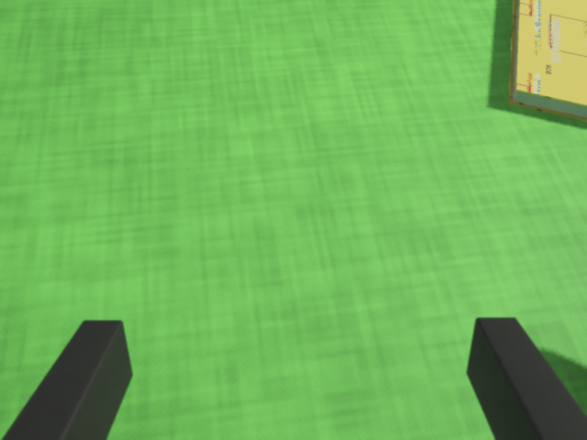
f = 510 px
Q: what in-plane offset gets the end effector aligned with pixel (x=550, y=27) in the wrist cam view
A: right: 0.139 metres / up: 0.053 metres
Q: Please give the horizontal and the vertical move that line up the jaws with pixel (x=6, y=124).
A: left: 0.134 metres / up: 0.016 metres
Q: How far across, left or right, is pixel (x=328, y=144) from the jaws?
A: right: 0.015 metres
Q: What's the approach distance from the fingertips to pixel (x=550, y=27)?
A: 0.205 metres
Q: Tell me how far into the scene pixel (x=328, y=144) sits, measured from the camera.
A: 0.241 metres
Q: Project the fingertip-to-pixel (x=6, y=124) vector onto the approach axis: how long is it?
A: 0.138 metres
